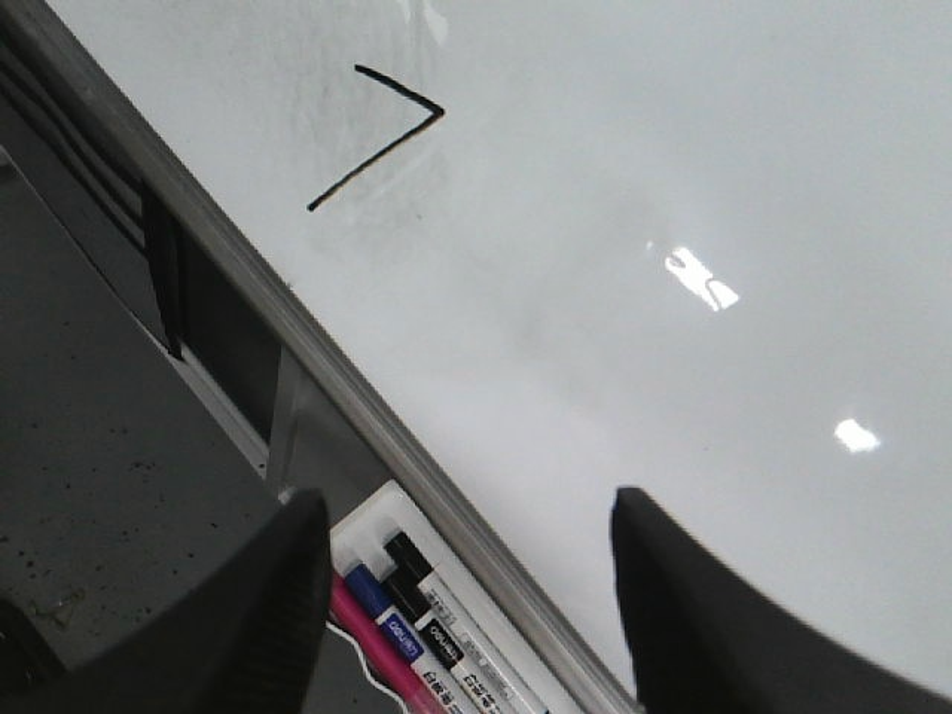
how far the marker at [457, 621] from gripper fingers
I need it in cm. Tell me briefly.
=> The Euclidean distance from the gripper fingertips to the marker at [457, 621] is 34.5cm.
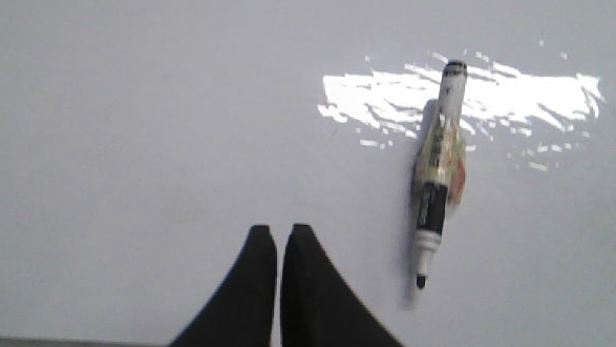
how far the marker from gripper fingers
I need it in cm. Tell me briefly.
=> The Euclidean distance from the gripper fingertips to the marker is 20.5cm.
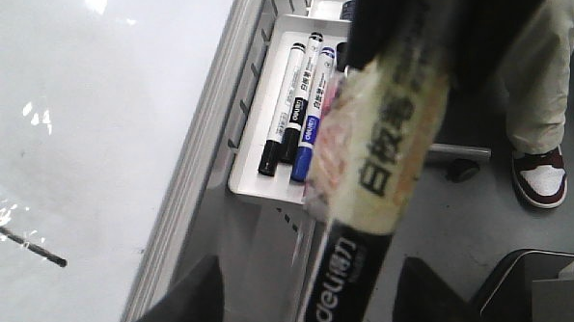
how far the marker at [268, 162] from gripper fingers
I need it in cm. Tell me briefly.
=> The Euclidean distance from the gripper fingertips to the marker at [268, 162] is 31.8cm.
